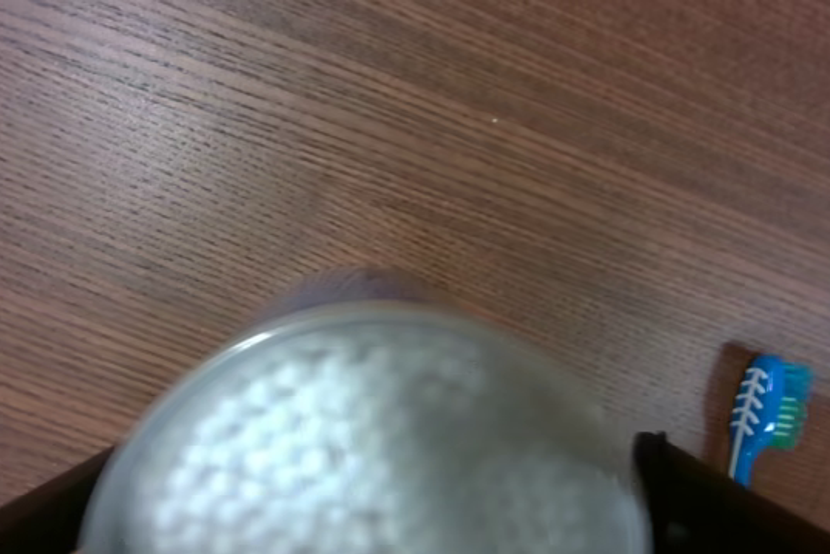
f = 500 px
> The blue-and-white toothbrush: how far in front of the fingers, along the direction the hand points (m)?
Roughly 0.06 m.
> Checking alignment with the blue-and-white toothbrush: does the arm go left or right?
Right.
